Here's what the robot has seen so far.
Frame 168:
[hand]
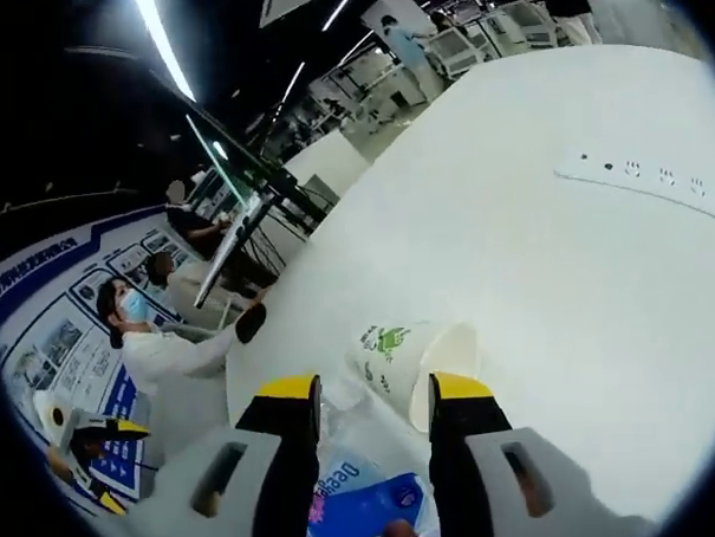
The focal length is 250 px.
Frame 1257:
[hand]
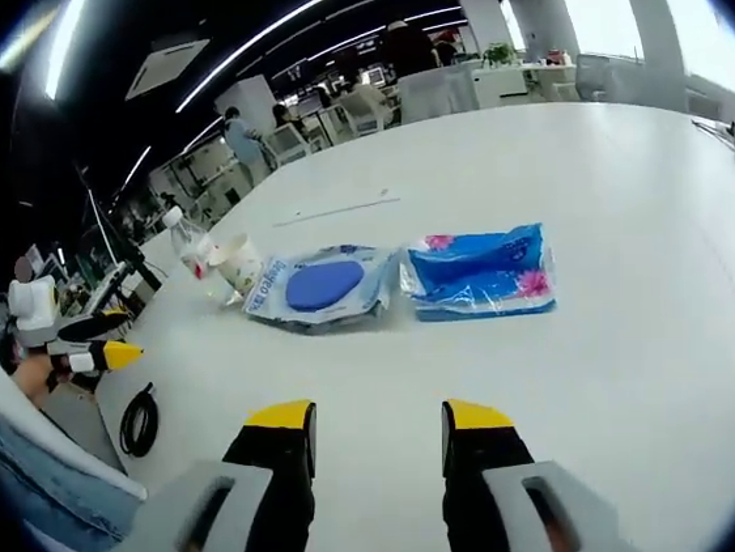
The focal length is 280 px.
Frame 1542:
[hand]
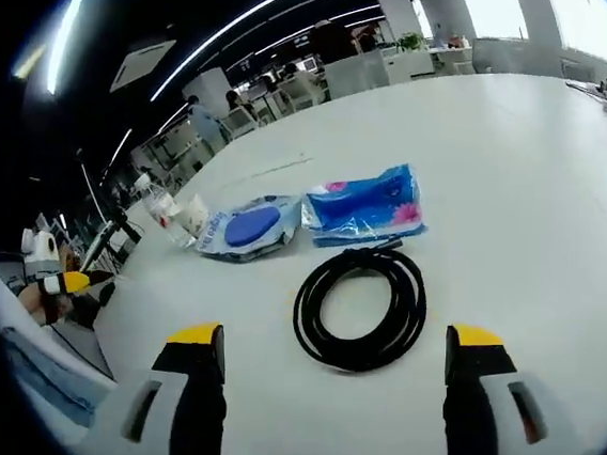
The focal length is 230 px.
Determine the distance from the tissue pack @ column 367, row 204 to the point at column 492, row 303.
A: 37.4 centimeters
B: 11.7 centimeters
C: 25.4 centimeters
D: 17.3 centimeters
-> D
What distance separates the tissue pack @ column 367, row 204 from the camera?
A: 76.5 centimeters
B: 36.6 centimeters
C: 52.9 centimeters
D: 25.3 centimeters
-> D
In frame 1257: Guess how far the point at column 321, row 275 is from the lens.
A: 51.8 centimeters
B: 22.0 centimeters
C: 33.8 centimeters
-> C
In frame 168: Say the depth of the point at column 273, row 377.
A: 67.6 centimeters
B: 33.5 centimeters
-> B
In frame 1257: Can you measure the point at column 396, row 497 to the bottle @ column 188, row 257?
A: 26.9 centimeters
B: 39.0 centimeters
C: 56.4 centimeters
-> B
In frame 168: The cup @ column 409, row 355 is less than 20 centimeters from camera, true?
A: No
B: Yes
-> B
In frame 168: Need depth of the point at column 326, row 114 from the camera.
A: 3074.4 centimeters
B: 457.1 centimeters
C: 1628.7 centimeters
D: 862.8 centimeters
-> B
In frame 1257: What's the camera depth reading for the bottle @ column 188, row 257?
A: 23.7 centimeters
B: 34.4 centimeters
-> B
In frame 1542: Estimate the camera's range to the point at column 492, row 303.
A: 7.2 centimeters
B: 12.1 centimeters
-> B
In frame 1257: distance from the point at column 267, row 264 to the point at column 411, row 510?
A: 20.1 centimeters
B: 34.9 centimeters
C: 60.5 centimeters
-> B
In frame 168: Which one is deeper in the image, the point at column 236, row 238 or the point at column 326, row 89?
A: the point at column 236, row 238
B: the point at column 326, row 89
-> B
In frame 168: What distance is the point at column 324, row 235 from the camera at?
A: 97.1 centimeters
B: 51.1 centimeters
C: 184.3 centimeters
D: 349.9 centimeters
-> B
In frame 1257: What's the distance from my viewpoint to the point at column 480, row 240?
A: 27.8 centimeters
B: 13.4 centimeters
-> A
